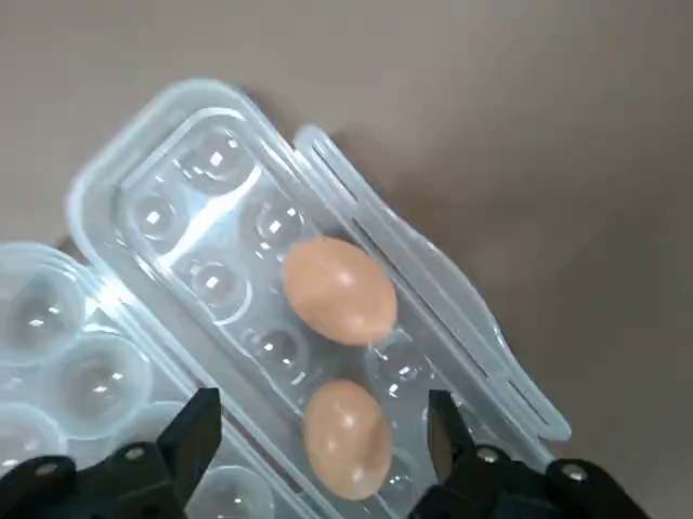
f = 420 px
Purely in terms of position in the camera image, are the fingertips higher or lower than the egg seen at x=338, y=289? Lower.
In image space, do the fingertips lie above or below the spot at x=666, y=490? Above.
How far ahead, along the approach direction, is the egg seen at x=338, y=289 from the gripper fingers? 32 mm.
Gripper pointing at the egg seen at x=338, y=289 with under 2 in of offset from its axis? Yes.
